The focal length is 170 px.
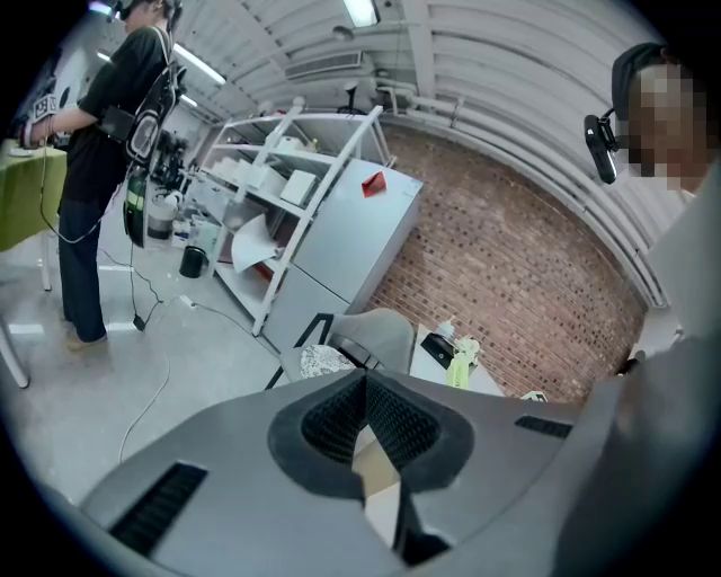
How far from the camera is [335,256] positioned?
41.59 inches

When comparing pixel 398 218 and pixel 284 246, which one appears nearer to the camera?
pixel 398 218

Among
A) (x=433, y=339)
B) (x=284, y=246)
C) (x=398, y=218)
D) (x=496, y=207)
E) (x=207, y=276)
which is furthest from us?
(x=284, y=246)

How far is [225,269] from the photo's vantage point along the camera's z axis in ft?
4.88

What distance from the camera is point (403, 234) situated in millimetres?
1261

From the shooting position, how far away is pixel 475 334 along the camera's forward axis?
4.356ft

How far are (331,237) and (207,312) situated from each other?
1.19 m

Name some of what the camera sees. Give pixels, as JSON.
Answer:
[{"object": "person", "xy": [107, 168]}]

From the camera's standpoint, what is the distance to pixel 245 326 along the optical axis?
126.2cm

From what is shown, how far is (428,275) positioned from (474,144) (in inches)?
58.41

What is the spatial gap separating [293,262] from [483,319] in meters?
1.64

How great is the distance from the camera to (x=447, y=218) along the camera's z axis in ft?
4.63

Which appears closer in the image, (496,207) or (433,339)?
(433,339)

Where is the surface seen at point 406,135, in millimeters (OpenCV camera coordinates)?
(486, -1706, 1514)

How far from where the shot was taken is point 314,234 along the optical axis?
109.9 cm

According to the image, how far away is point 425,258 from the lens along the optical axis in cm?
147.9

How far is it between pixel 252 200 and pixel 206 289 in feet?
3.72

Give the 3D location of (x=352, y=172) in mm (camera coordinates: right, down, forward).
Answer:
(-73, -765, 1016)
